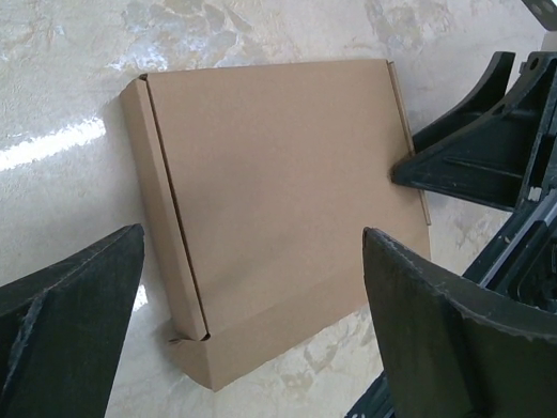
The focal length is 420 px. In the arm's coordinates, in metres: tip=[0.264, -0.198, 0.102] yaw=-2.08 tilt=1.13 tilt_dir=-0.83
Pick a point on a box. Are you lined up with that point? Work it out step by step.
Box: at (265, 161)
Spot straight below the gripper: (180, 237)
Offset right in the image ≈ 0.048 m
Offset up in the image ≈ 0.043 m
Image right, in the arm's axes = (cos(yaw), sin(yaw)) = (cos(-2.08), sin(-2.08)) = (-0.487, -0.873)
Image up, in the arm's axes = (-sin(yaw), cos(yaw)) = (0.873, -0.487)
Move = offset right × image right + offset up × image up = 0.048 × (-0.487, -0.873) + 0.043 × (0.873, -0.487) = (0.014, -0.063) m
New position = tip + move = (0.264, -0.198) + (0.014, -0.063) = (0.278, -0.261) m
Distance to move = √(0.014² + (-0.063)²) = 0.065 m
Lined up (within 0.02 m)? 0.065 ≥ 0.02, so no
